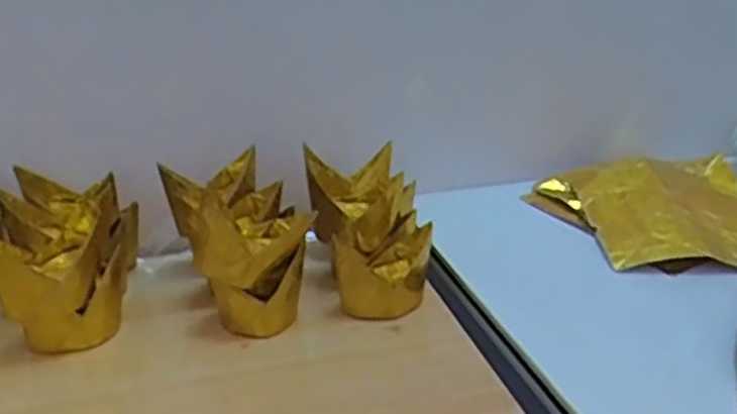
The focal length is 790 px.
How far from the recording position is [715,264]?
464 mm

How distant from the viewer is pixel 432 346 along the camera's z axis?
41.1 cm

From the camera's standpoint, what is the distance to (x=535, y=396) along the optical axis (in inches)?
15.06

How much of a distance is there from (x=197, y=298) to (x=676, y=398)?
0.26m

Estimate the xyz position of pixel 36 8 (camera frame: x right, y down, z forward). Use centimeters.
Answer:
(-37.6, -22.5, 89.0)

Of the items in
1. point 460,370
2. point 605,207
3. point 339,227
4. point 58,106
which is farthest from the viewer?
point 58,106

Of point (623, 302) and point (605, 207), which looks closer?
point (623, 302)

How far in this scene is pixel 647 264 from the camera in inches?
18.30

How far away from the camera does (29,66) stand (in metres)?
0.91

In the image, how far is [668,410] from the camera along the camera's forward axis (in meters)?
0.35

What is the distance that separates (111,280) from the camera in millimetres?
412

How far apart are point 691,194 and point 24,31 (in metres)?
0.73

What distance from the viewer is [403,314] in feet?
1.43

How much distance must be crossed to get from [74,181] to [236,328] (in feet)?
2.08

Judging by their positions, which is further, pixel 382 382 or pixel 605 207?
pixel 605 207

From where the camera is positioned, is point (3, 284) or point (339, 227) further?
point (339, 227)

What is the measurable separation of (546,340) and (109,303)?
0.23 metres

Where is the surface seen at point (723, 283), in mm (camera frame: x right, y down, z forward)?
(204, 44, 453)

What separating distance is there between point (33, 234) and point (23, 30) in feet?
1.86

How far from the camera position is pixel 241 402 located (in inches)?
14.41

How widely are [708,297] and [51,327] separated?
0.35 meters

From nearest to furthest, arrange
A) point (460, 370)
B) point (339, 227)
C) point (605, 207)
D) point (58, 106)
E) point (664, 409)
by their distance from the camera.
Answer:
point (664, 409)
point (460, 370)
point (339, 227)
point (605, 207)
point (58, 106)

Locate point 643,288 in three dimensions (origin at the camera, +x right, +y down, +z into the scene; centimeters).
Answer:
(15.5, 4.6, 44.3)
